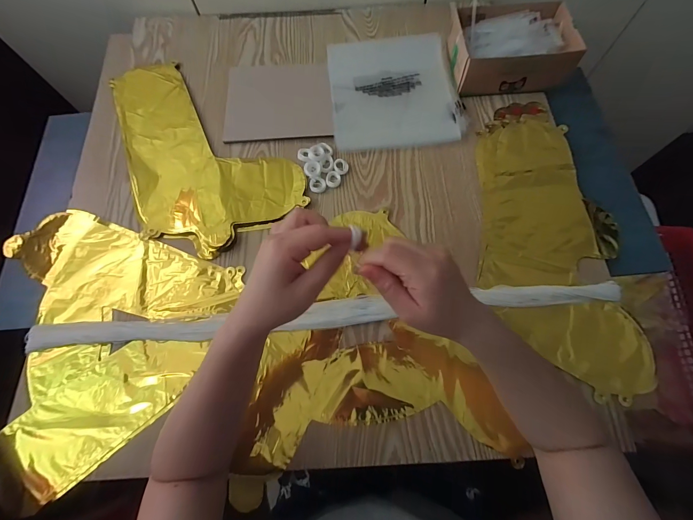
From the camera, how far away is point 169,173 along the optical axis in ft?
1.71

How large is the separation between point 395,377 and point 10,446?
0.49m

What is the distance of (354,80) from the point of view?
1.854ft

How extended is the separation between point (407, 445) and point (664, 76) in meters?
1.38

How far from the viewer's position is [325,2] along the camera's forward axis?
0.61m

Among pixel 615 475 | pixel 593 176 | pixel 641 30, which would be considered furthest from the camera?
pixel 641 30

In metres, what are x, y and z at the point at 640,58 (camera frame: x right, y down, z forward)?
(0.960, -0.655, 1.046)

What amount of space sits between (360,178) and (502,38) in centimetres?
32.9

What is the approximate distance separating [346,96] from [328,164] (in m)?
0.14

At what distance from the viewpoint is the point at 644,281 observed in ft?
2.58

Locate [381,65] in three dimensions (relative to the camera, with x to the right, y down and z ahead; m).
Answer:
(0.062, -0.348, 0.573)

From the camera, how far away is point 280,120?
56.3cm

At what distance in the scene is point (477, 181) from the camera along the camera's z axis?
0.50m

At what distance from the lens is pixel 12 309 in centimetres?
50.2

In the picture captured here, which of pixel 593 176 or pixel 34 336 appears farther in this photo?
pixel 593 176

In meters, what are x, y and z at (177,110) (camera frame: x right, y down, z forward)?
(-0.299, -0.265, 0.569)

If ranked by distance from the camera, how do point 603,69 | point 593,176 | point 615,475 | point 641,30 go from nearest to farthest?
point 615,475, point 593,176, point 641,30, point 603,69

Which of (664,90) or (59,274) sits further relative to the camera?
(664,90)

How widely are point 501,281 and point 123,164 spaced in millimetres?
622

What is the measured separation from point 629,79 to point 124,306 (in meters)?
1.58

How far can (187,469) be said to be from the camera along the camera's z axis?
301 millimetres

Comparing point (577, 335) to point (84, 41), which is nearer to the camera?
point (577, 335)

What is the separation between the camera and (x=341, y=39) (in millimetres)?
625
